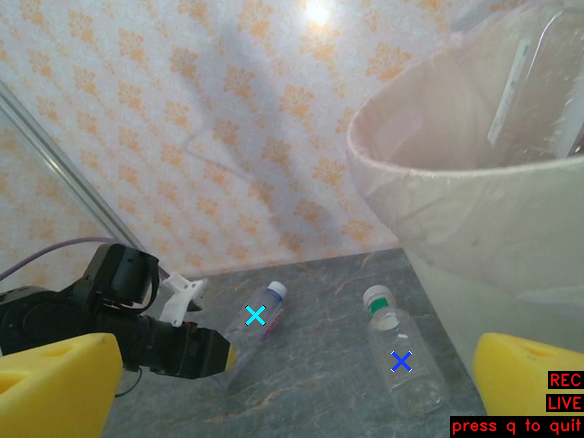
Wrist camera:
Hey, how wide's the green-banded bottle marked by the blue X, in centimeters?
5.9 cm
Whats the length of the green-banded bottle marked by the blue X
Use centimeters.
16.3 cm
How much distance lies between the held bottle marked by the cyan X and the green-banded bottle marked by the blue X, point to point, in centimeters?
26.7 cm
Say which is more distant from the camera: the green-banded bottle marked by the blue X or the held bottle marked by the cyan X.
the held bottle
